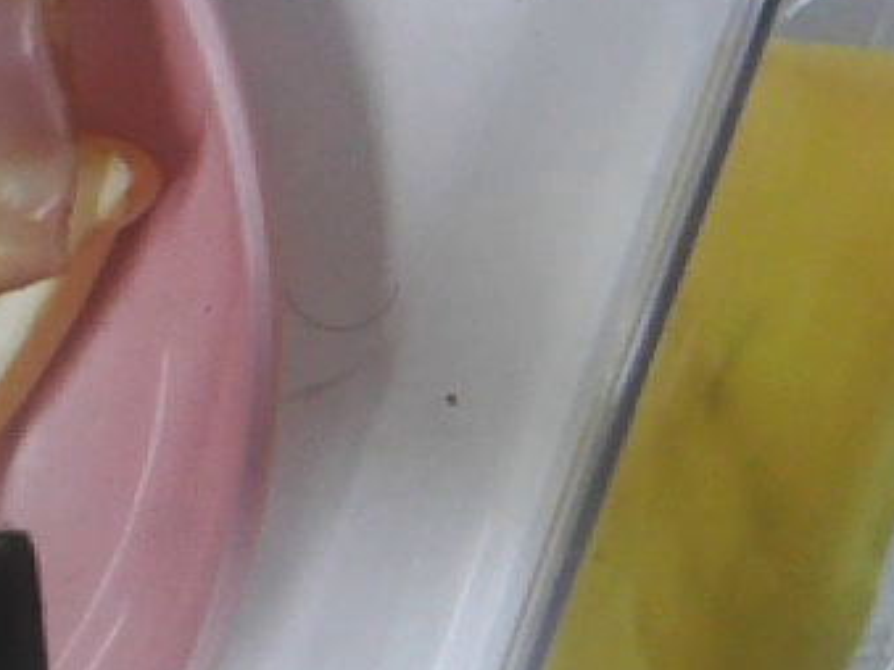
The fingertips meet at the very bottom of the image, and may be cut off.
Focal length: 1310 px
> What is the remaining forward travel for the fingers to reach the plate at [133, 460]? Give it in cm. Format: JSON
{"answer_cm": 5.3}
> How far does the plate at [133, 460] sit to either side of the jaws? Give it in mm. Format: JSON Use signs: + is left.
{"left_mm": 52}
